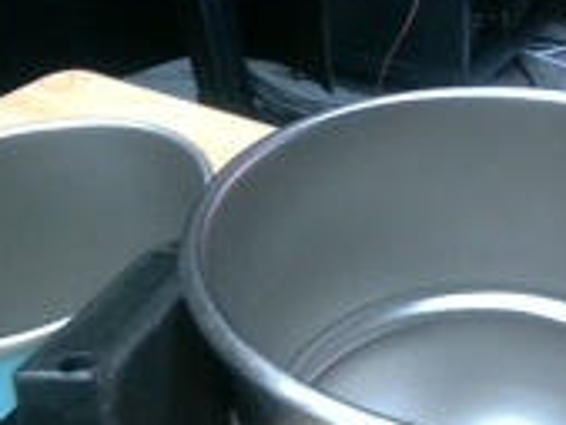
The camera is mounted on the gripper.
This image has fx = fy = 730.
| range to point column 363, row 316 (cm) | 12.8 |
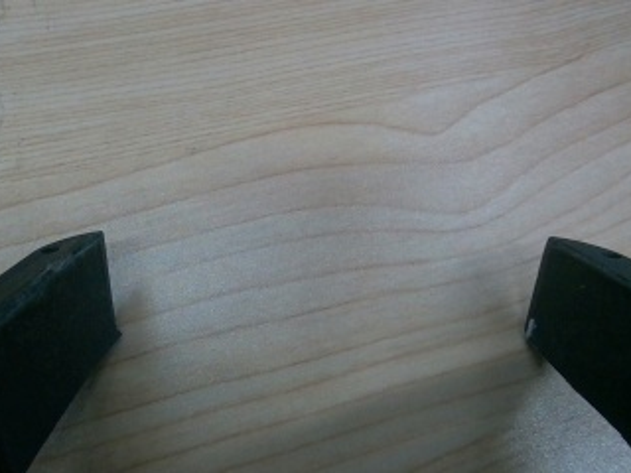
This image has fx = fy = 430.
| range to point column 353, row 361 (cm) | 9.5 |
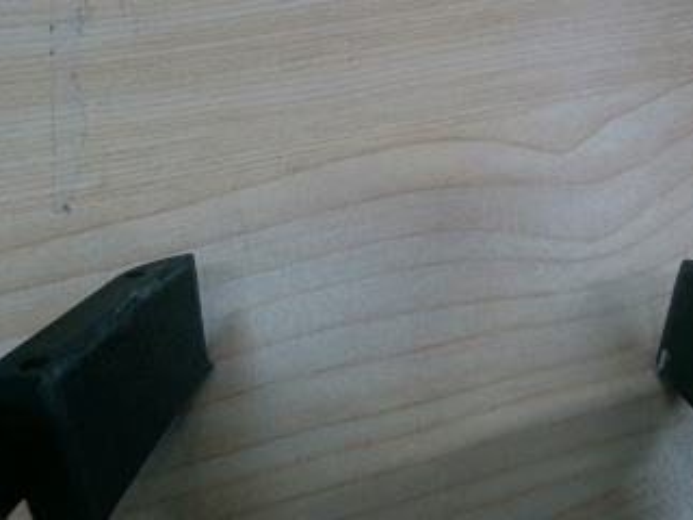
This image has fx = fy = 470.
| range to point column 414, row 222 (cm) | 10.9 |
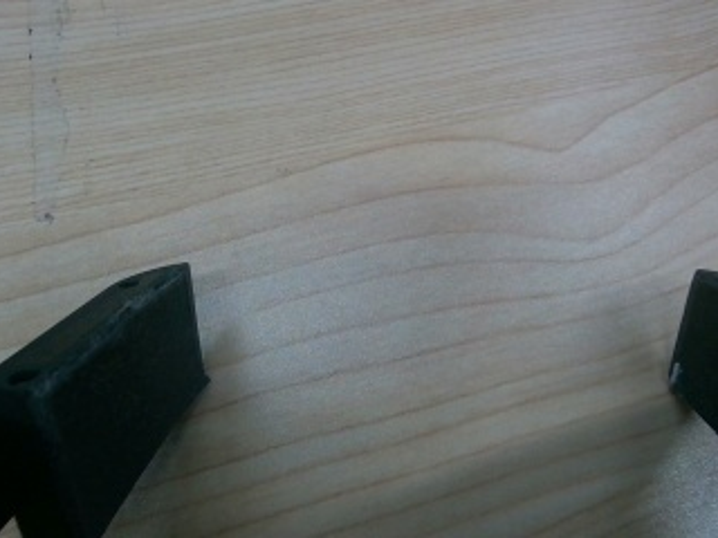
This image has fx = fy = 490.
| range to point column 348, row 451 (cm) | 9.1 |
